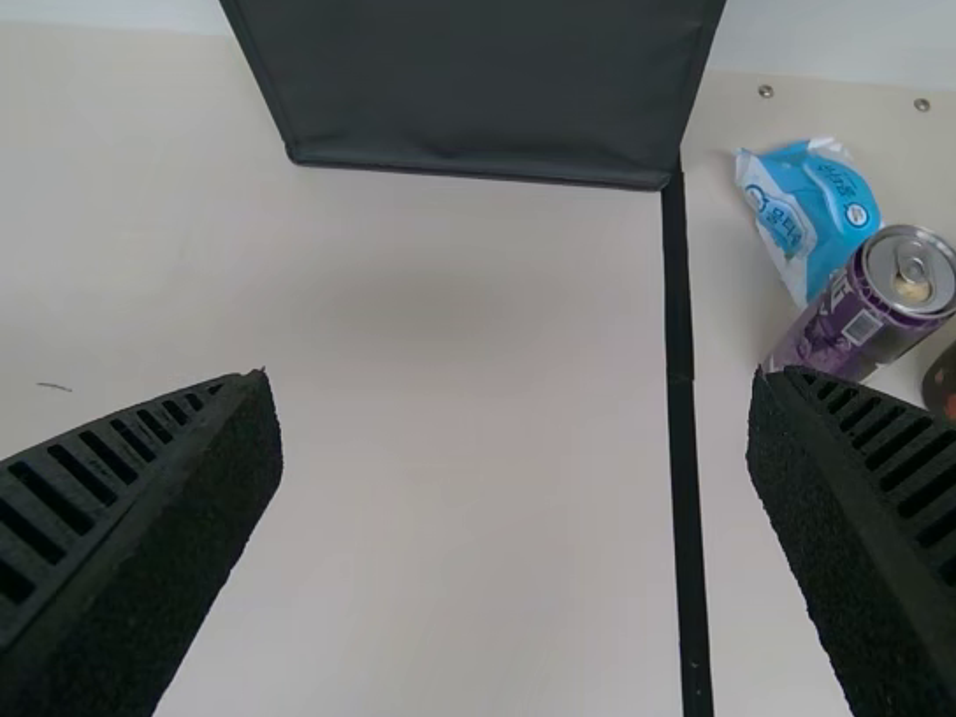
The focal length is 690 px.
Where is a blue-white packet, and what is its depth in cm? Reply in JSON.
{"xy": [814, 204], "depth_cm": 47.0}
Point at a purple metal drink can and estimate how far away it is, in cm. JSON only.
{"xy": [900, 287], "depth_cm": 33.9}
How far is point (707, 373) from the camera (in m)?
0.48
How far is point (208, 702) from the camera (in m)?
0.37
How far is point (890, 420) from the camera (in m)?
0.10
